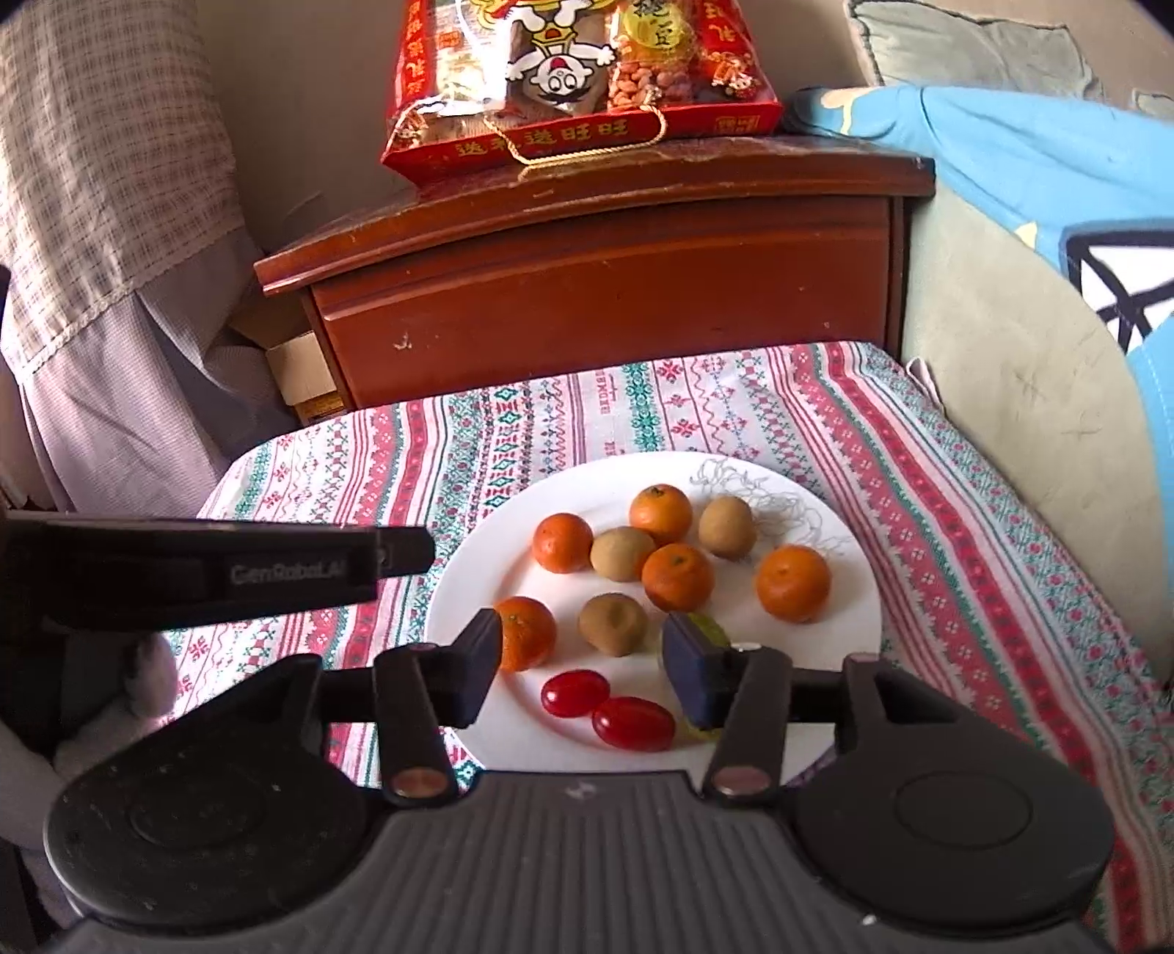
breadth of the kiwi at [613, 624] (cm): 3
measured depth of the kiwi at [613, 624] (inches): 8
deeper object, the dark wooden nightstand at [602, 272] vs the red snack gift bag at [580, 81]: red snack gift bag
